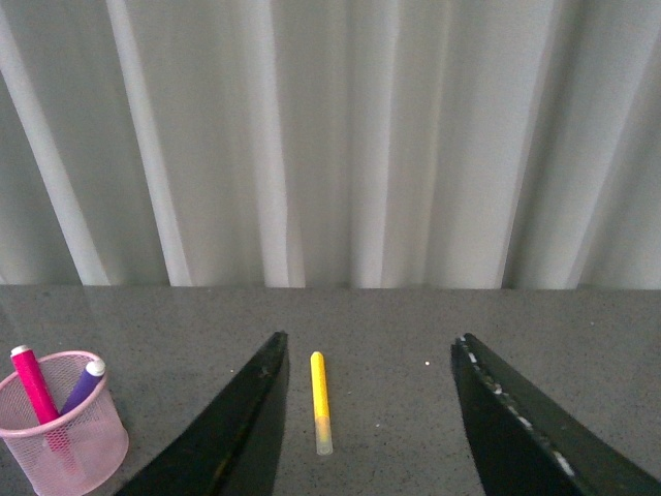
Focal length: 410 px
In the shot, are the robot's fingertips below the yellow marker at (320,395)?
No
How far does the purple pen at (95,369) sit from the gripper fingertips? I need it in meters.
0.317 m
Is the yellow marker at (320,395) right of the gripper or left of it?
Left
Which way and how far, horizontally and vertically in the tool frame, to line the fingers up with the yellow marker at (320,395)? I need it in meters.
Left by 0.020 m, down by 0.291 m
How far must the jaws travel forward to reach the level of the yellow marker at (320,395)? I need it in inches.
9.3 in
